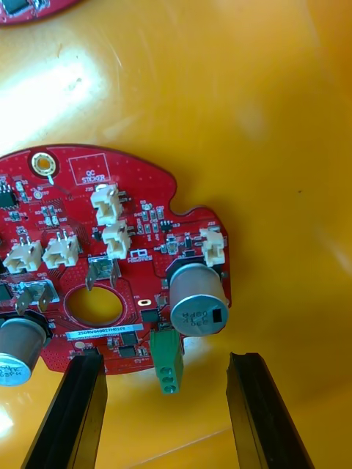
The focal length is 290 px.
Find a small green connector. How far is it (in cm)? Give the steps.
Location: (168, 355)
Opposite edges: (163, 329), (174, 393)
Apparent size = sqrt((174 - 163)^2 + (393 - 329)^2) = 65 px
Physical size: about 2.1 cm
Distance = focal length * physical size / apparent size = 290 * 2.1 / 65 = 9.4 cm
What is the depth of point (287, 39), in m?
0.077
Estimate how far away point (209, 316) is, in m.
0.078
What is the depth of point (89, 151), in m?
0.072
